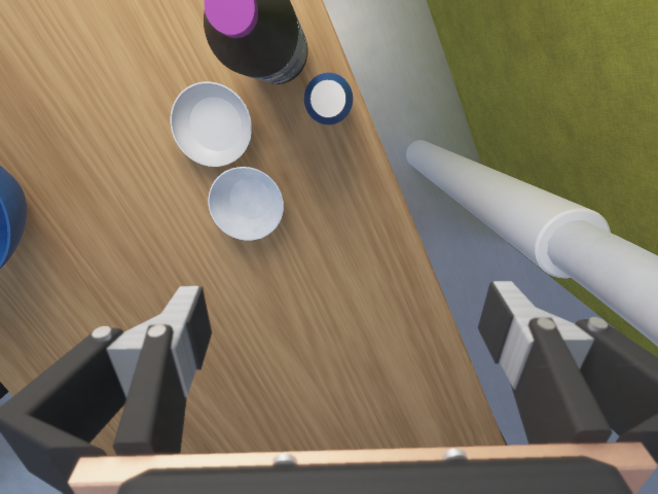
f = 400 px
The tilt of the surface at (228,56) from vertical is 27°.
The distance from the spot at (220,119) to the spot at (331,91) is 168 millimetres.
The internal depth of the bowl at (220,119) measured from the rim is 19 millimetres.
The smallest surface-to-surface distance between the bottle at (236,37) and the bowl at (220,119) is 26 millimetres.
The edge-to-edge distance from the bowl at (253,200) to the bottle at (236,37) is 90 millimetres.
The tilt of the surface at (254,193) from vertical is 90°.
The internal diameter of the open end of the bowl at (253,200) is 84 millimetres.
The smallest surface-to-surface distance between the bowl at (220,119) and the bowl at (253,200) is 7 millimetres.
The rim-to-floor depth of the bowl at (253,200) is 28 millimetres.
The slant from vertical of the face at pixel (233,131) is 90°.
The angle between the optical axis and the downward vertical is 20°.
